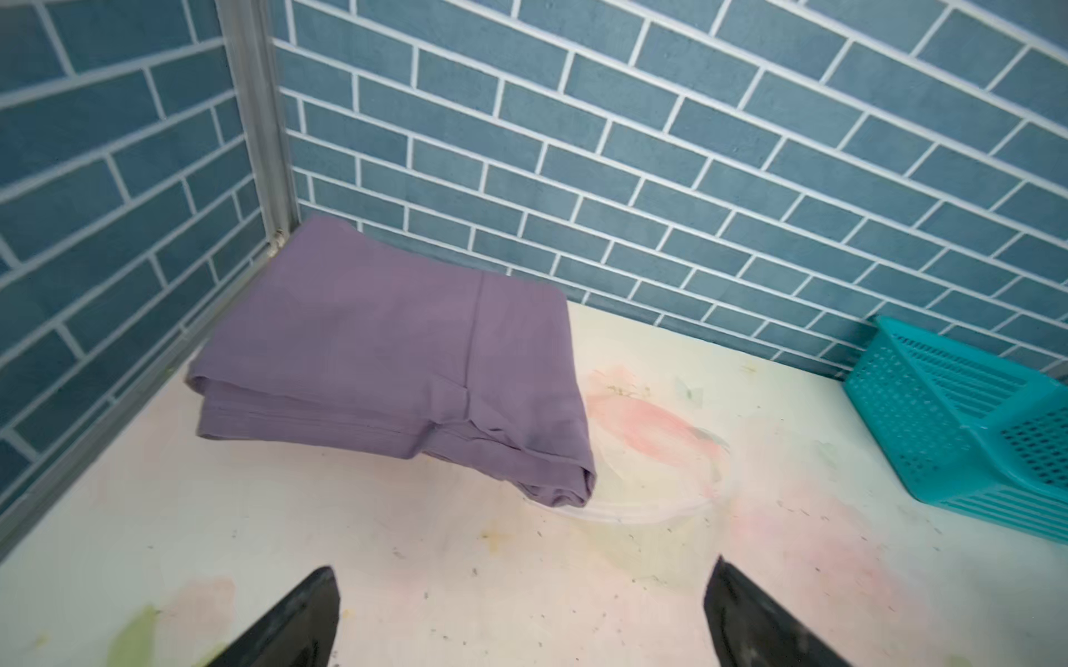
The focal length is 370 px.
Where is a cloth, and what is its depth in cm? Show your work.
Position in the image: (380, 351)
Edge pixels: (223, 318), (577, 388)
Size in the image = √((577 − 223)² + (388 − 318)²) = 361 px
True size ≈ 31.5 cm
Distance from the camera = focal length × true size ÷ size in the image = 370 × 31.5 ÷ 361 = 32.3 cm
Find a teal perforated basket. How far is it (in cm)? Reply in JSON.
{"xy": [936, 434], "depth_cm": 44.3}
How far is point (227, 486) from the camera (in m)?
0.268
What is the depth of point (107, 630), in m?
0.207
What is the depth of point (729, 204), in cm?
44.6
